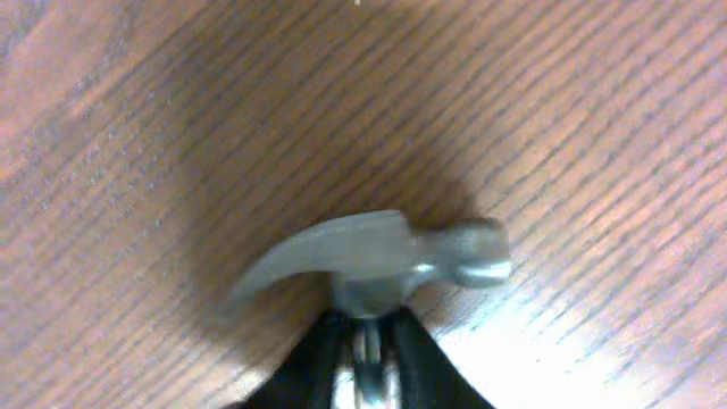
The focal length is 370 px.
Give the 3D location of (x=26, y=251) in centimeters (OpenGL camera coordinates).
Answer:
(-8.9, -1.3, -9.7)

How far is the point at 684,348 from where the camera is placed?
0.315 feet

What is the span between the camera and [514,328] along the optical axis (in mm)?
97

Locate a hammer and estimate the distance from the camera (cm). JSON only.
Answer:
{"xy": [381, 256], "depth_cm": 9.0}

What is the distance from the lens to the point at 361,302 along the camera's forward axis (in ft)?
0.298

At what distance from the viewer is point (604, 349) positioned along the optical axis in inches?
3.81

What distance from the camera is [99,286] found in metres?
0.098

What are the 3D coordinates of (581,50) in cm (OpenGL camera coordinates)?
(5.3, 3.6, -8.7)

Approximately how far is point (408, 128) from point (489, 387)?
2.85 inches

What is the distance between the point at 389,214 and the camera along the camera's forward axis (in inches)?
3.61

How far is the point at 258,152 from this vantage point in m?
0.092

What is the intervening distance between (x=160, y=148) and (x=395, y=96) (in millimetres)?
60

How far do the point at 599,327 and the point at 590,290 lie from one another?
11mm

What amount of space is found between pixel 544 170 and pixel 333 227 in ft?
0.178

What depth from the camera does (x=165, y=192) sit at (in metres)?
0.094
